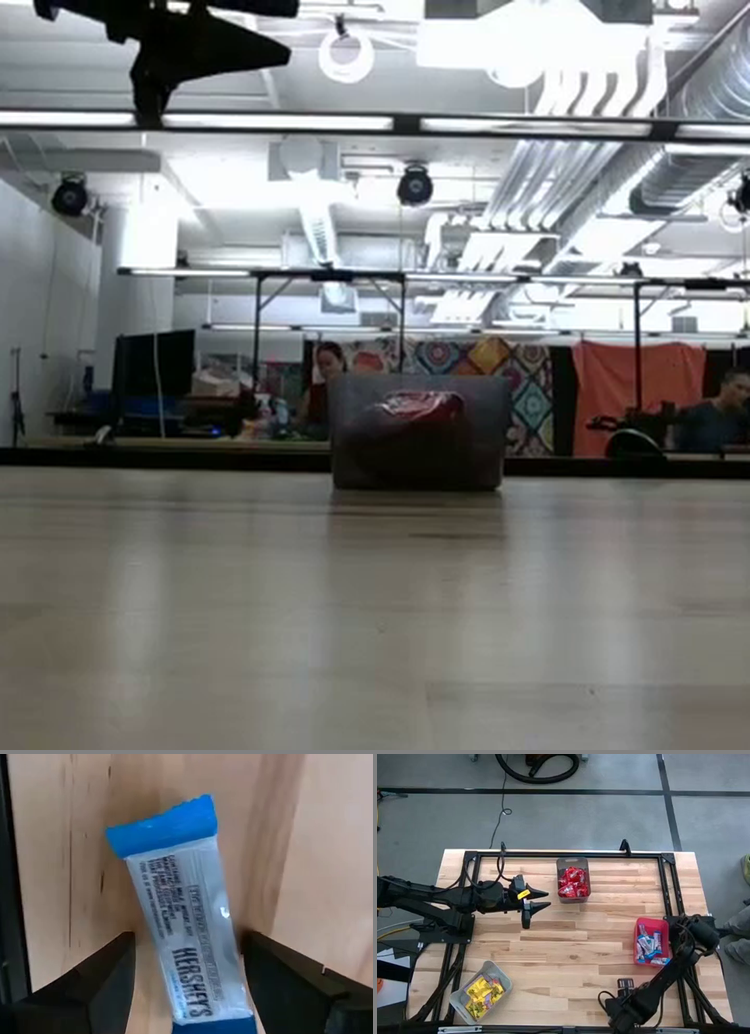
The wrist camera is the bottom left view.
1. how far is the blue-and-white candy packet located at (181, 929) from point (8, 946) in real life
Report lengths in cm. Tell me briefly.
About 7.0 cm, straight-line.
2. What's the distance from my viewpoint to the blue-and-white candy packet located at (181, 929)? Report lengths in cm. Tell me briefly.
Roughly 9.8 cm.
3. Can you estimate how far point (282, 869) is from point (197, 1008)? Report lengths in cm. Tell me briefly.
5.8 cm or so.
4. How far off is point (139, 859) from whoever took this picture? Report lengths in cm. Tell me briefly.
9.0 cm.
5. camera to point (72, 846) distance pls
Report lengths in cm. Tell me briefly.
9.6 cm or so.
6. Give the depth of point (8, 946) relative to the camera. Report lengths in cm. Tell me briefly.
It's about 10.9 cm away.
